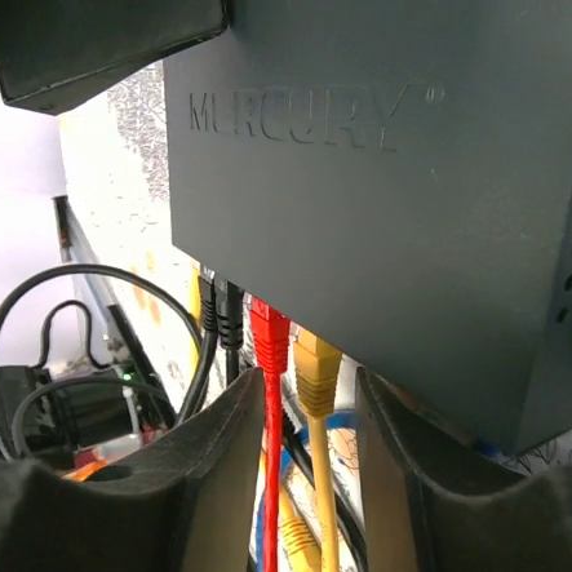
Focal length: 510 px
[request] How far must I push the gripper forward so the fingertips line up with the red plug at 269,326? Measure in cm.
[reply] 1.9 cm.
[request] Is the gripper lined up with the red plug at 269,326 to within 2.9 cm? True or false?
[reply] True.
